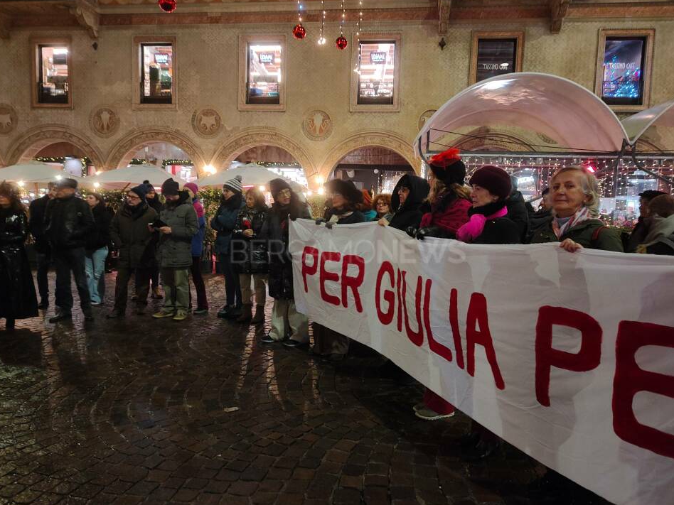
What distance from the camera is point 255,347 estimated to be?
5325 mm

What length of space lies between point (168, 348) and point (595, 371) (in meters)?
4.59

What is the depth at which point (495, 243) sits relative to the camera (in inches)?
113

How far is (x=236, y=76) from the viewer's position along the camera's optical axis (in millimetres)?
15190

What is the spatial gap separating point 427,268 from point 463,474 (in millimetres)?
1387

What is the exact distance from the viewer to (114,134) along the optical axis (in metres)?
15.8

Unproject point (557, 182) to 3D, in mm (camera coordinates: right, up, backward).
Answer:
(1439, 459, -2849)

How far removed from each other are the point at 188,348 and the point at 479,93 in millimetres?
5472

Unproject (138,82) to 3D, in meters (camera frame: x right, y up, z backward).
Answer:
(-6.91, 5.94, -15.56)

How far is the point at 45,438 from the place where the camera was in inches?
128

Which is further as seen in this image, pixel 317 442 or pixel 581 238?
pixel 317 442

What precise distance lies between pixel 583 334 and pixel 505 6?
48.0 ft

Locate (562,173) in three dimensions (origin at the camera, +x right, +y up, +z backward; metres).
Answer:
(1.46, 0.51, -2.83)

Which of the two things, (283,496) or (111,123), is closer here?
(283,496)

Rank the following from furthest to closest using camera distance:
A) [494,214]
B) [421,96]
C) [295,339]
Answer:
[421,96] → [295,339] → [494,214]

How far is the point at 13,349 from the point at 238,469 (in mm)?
3906

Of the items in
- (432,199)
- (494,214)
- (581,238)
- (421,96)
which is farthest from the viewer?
(421,96)

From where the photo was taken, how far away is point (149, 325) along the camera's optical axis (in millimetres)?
6288

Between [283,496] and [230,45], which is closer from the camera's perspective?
[283,496]

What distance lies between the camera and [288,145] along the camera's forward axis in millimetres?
15294

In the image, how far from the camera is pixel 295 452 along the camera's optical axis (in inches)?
120

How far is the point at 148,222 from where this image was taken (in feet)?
22.2

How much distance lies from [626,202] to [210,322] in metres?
7.17
